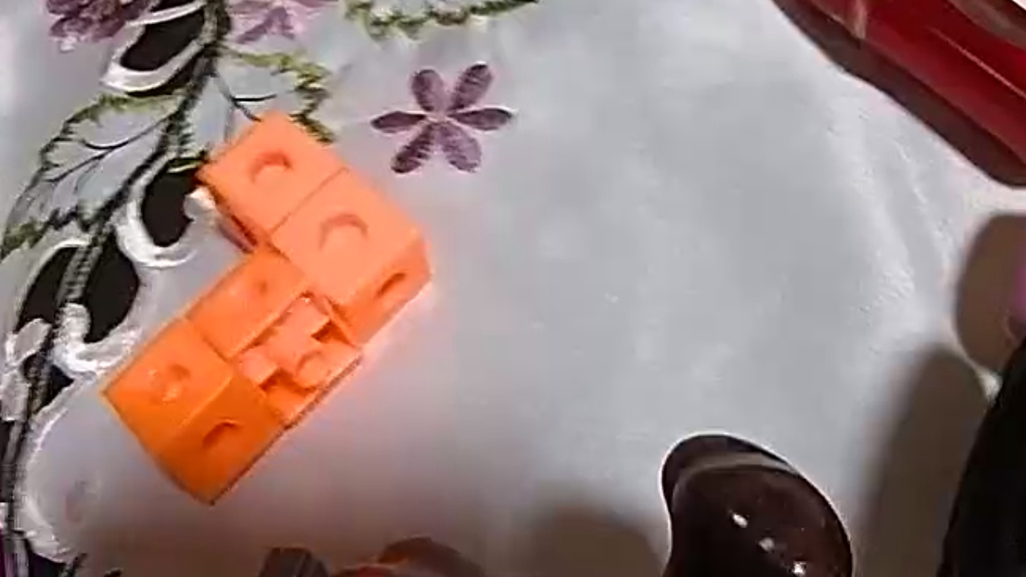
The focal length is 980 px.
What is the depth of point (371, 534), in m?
0.157
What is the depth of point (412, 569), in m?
0.110
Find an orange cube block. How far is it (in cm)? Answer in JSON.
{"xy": [258, 314], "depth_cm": 15.8}
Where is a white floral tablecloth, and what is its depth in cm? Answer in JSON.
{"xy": [668, 194], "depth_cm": 17.8}
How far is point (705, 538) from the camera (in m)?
0.094
